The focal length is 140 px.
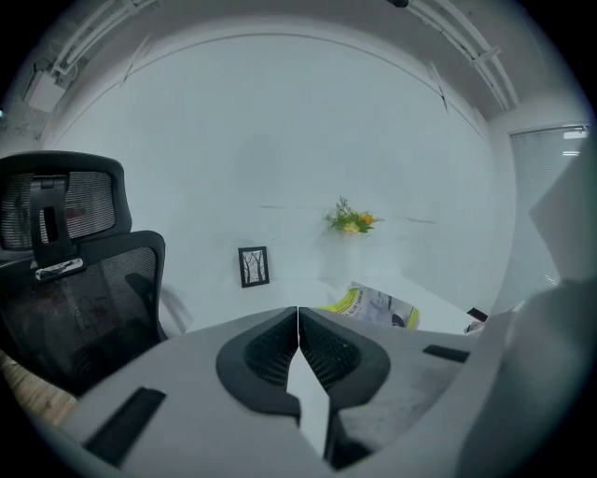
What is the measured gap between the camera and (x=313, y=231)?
585 mm

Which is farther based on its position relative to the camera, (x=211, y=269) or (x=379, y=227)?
(x=379, y=227)

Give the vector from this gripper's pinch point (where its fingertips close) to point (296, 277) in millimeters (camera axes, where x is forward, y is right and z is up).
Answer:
(499, -16, -121)

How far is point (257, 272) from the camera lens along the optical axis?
1.772 feet

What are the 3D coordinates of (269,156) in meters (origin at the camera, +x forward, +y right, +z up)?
(0.514, -0.116, 0.331)

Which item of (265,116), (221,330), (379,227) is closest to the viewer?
(221,330)

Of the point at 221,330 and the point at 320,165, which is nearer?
the point at 221,330

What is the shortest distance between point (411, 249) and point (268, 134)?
91.7 cm

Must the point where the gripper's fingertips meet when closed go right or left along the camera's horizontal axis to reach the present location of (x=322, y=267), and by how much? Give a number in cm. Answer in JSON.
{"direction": "right", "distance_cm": 10.0}

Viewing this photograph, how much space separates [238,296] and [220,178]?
0.463m

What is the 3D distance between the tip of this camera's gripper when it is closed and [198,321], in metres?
0.379

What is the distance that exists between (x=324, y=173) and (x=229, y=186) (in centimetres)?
39.3

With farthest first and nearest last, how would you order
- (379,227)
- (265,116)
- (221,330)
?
1. (379,227)
2. (265,116)
3. (221,330)

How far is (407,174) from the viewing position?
587 mm

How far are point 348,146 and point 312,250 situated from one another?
491 mm

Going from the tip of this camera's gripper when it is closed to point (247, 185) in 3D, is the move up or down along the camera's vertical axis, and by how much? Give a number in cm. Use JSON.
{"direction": "up", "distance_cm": 26.6}

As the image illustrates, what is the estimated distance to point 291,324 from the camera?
9.4 cm

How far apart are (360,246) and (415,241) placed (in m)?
0.372

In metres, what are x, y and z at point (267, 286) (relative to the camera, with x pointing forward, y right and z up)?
(0.537, -0.122, -0.190)

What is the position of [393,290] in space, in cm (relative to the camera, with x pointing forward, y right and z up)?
(50.8, 40.1, -22.1)

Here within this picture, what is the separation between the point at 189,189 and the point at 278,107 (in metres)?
0.518

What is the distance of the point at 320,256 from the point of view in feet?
1.985

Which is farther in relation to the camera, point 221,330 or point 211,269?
point 211,269

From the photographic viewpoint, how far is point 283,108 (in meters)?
0.480

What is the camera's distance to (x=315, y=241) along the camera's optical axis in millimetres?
592

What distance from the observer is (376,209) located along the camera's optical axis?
60.0cm

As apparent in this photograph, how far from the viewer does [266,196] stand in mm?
541
